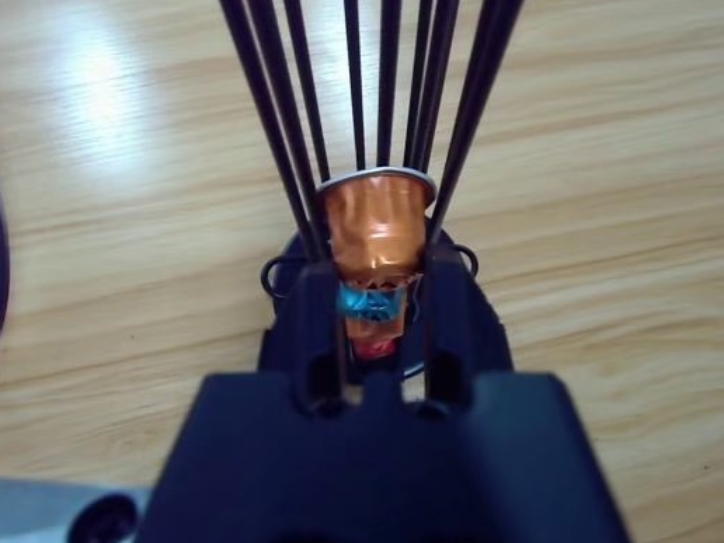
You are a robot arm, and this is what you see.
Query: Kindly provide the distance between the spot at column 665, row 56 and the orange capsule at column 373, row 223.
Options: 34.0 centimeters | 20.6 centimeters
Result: 34.0 centimeters
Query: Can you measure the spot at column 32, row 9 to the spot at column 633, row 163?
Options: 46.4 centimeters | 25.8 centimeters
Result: 46.4 centimeters
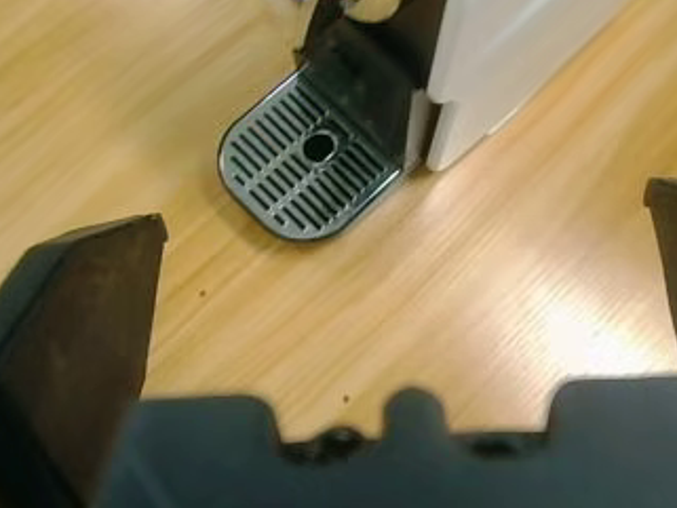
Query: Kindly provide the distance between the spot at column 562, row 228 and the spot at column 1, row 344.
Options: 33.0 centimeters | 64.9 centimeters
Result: 33.0 centimeters
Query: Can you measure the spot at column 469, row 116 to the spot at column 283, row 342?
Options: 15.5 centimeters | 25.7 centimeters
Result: 15.5 centimeters
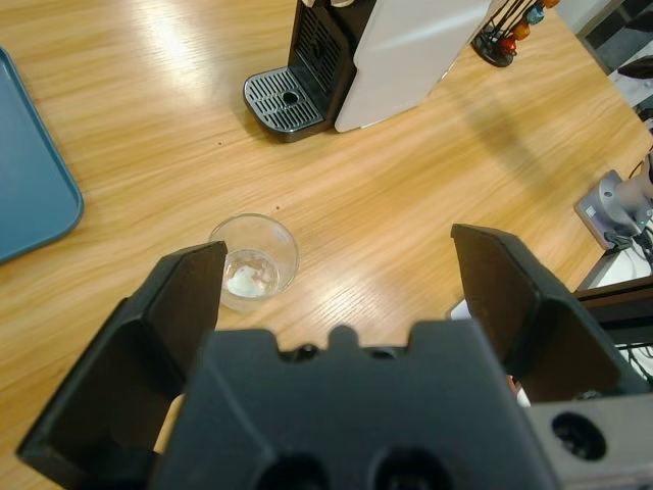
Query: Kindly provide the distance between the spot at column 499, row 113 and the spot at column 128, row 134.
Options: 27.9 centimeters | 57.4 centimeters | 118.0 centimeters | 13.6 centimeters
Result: 57.4 centimeters
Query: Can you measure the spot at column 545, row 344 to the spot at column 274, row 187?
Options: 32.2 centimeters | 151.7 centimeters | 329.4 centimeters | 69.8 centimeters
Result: 32.2 centimeters
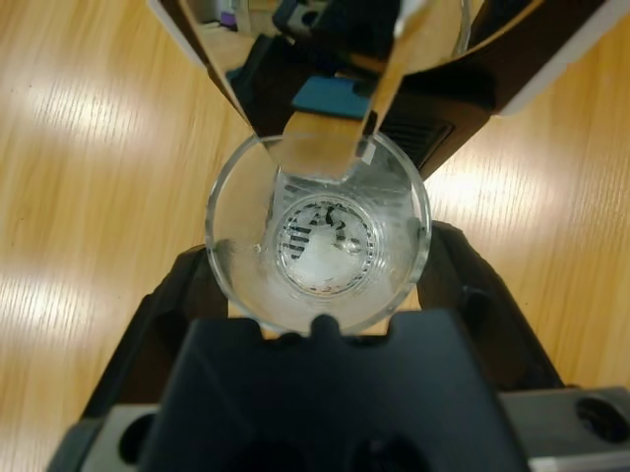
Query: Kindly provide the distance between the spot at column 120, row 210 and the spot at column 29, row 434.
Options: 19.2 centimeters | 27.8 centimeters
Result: 19.2 centimeters
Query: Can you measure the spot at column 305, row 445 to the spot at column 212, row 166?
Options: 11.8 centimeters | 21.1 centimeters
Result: 21.1 centimeters
